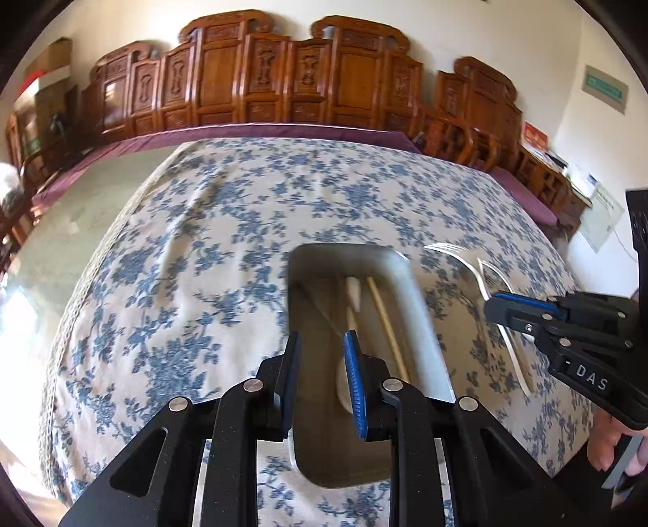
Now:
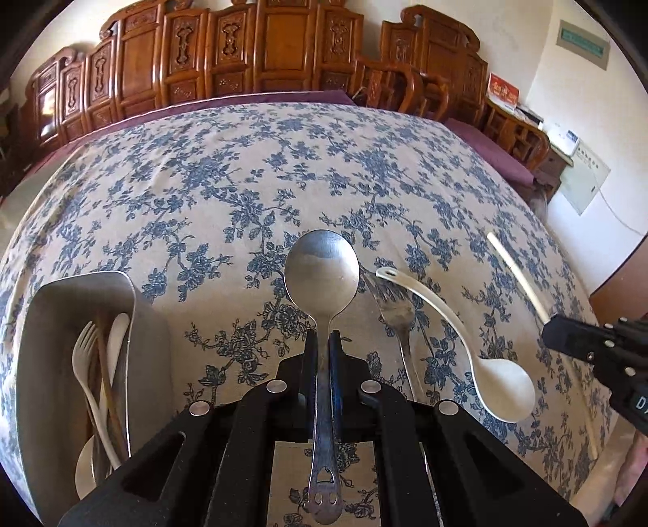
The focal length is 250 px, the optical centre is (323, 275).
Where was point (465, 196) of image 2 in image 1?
[512, 235]
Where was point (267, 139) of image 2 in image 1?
[390, 179]
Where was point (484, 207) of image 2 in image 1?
[524, 243]
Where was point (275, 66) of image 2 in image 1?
[348, 103]
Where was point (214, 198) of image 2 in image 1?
[382, 217]
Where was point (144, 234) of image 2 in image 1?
[339, 231]
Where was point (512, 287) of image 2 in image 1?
[541, 291]
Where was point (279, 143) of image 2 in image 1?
[400, 185]
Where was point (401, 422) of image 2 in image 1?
on the gripper
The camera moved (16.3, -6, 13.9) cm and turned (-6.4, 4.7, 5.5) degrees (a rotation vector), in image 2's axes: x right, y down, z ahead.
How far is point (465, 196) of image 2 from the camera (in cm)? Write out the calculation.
Match in image 1: (512, 235)
Lens distortion: too large to triangulate
Depth ≈ 30.9 cm
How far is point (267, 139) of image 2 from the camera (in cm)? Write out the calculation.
Match in image 1: (390, 179)
Lens distortion: too large to triangulate
Depth ≈ 32.8 cm
